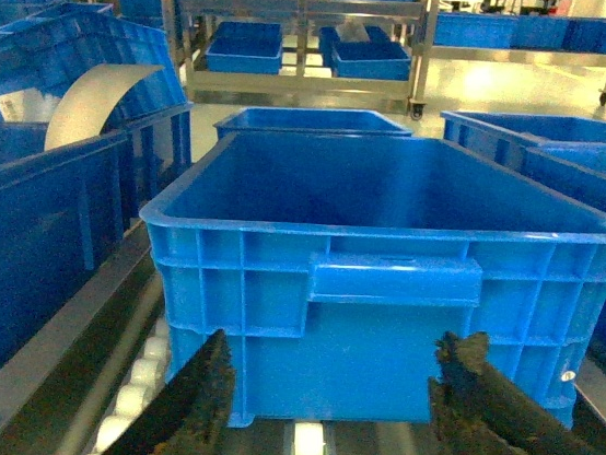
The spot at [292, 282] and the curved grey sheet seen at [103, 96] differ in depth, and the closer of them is the spot at [292, 282].
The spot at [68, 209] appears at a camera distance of 19.1 inches.
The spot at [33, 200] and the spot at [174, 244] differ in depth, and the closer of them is the spot at [174, 244].
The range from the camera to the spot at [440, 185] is 24.6 inches.
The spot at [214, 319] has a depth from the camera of 11.3 inches.
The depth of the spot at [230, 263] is 10.6 inches.
